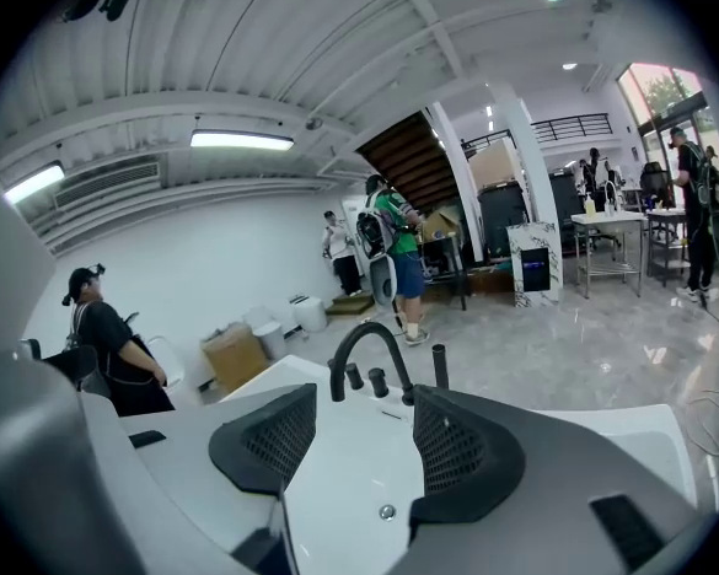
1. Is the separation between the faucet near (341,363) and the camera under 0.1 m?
No.
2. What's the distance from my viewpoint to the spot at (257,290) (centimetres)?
~279.3 cm.
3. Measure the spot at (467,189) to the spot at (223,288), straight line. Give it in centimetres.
~376.4 cm.
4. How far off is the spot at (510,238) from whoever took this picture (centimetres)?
~148.4 cm.
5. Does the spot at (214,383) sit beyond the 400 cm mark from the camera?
No.
